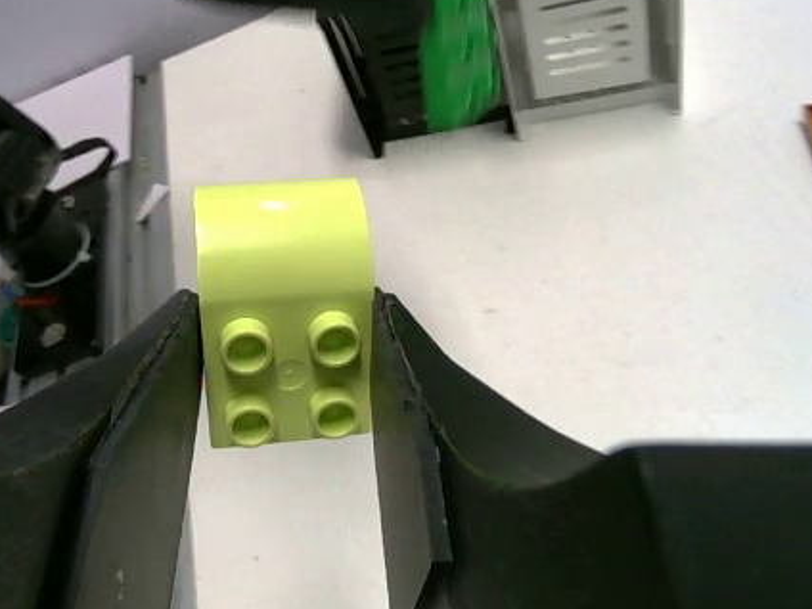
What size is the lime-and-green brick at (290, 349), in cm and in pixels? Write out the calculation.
Real span ≈ 4.8 cm
Endpoints: (281, 184), (295, 439)
Apparent span = √((295 − 281)² + (439 − 184)²) = 255 px
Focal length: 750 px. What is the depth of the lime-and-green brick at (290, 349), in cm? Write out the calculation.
Distance from the camera = focal length × real span / apparent span = 750 × 4.8 / 255 = 14.1 cm
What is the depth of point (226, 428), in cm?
13.9
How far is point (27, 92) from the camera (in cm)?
83.7
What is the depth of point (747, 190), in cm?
44.4
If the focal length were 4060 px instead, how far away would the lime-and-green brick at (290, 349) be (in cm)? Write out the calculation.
Distance from the camera = focal length × real span / apparent span = 4060 × 4.8 / 255 = 76.4 cm
